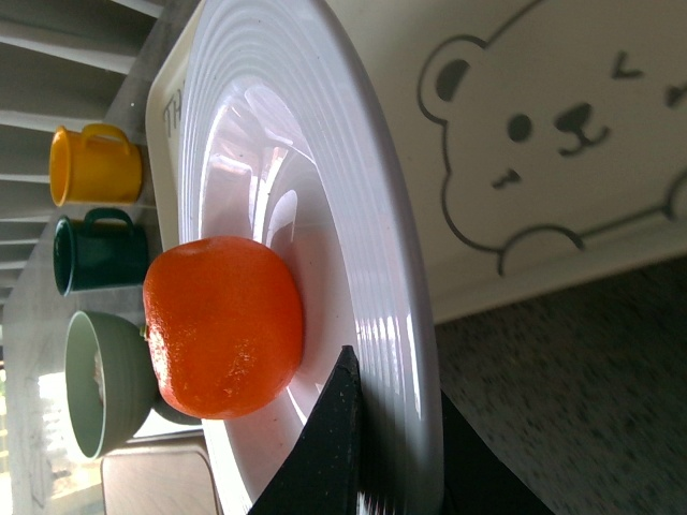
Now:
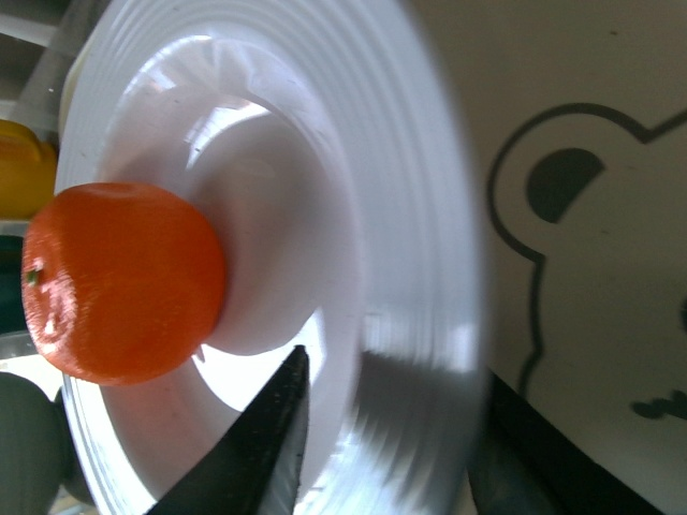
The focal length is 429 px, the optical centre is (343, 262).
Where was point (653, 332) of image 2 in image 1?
[496, 143]
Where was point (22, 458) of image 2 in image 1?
[134, 369]
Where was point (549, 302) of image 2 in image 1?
[451, 145]
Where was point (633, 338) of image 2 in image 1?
[489, 150]
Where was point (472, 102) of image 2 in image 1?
[406, 47]
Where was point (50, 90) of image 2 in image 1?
[132, 105]
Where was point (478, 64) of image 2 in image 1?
[407, 25]
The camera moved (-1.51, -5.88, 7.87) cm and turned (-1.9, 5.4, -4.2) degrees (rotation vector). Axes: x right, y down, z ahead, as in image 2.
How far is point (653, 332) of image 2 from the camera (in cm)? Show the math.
Same point in image 1: (496, 143)
Lens distortion: small
Corrected for the turn = (496, 143) rotated by (1.9, -5.4, 4.2) degrees = (462, 141)
Shift in x = 462 - 653 = -191 px
Pixels from centre = 462 - 343 = 119 px
Depth = (focal length * move right - pixels from centre * move ahead) / shift = (429 * (-1.51) - 119 * 7.87) / (-191) = (-647.79 - 936.53) / (-191) = -1584.32 / (-191) = 8.3 cm
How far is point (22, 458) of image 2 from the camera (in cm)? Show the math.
Same point in image 1: (134, 369)
Lens distortion: small
Corrected for the turn = (134, 369) rotated by (1.9, -5.4, 4.2) degrees = (76, 342)
Shift in y = 342 - 458 = -116 px
Pixels from centre = 342 - 262 = 80 px
Depth = (focal length * move down - pixels from centre * move ahead) / shift = (429 * (-5.88) - 80 * 7.87) / (-116) = (-2522.52 - 629.6) / (-116) = -3152.12 / (-116) = 27.2 cm
